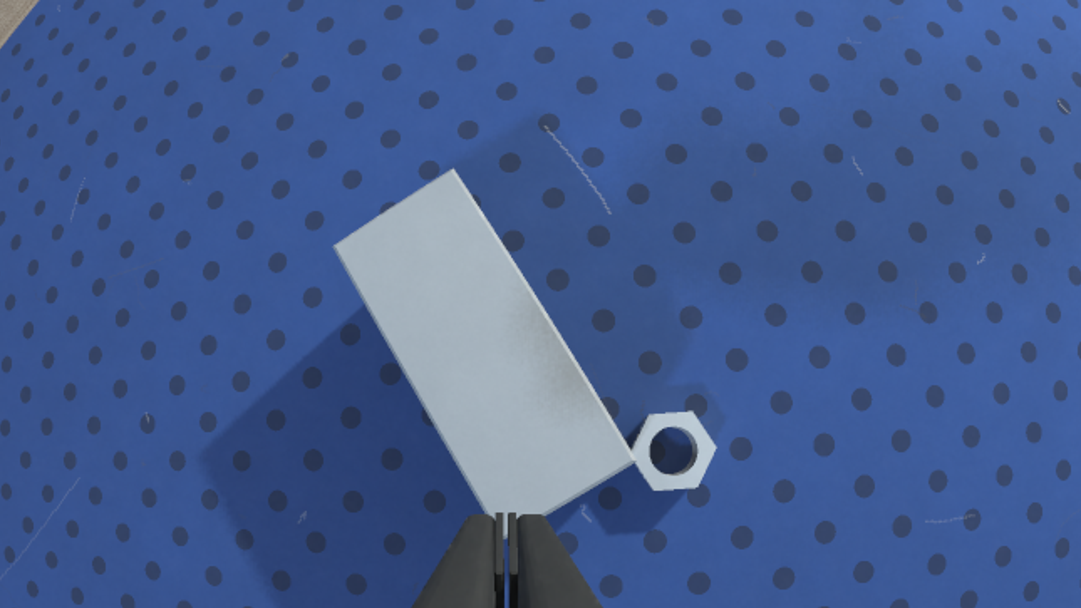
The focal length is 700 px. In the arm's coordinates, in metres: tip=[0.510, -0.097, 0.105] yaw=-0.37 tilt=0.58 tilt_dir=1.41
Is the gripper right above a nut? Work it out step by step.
Nut: pixel (696, 459)
Where the gripper would land: (532, 511)
Error right in the image ≈ 0.051 m
Error up in the image ≈ 0.012 m
Image right, in the arm's axes = (cos(yaw), sin(yaw)) = (cos(-0.37), sin(-0.37)) = (0.932, -0.362)
Image up, in the arm's axes = (-sin(yaw), cos(yaw)) = (0.362, 0.932)
Move = error right · image right + error up · image up = 0.051 · (0.932, -0.362) + 0.012 · (0.362, 0.932) = (0.052, -0.007) m
New position = tip + move = (0.510, -0.097) + (0.052, -0.007) = (0.562, -0.104) m
Length of the move = √(0.052² + (-0.007)²) = 0.052 m
Lined up (within 0.02 m)? 0.052 ≥ 0.02, so no
